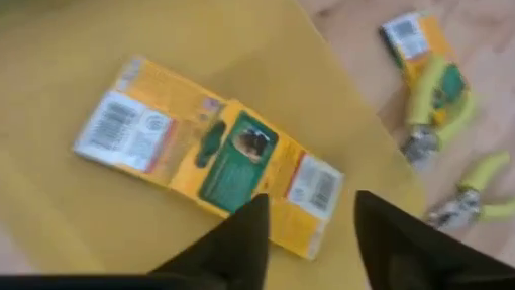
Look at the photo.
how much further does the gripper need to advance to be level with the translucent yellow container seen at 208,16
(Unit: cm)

17.0

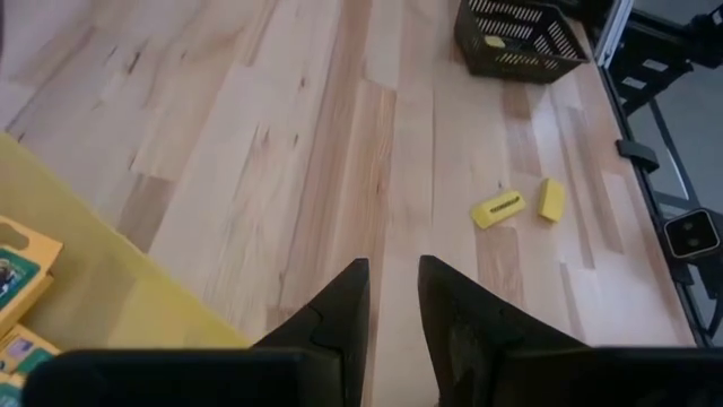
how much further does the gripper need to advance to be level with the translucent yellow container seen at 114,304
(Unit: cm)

10.7

